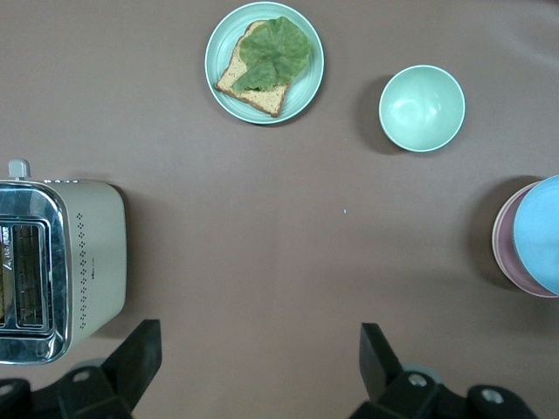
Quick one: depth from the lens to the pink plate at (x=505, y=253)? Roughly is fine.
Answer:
56 cm
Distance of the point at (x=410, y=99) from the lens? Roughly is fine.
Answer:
57 cm
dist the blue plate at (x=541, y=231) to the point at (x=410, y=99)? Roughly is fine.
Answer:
30 cm
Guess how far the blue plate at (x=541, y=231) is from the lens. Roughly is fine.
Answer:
53 cm
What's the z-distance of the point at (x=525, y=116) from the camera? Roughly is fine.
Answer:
58 cm
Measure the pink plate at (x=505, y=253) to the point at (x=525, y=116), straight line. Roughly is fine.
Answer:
24 cm
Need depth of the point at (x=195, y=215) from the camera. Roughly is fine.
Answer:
61 cm
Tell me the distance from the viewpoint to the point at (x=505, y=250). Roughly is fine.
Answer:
56 cm
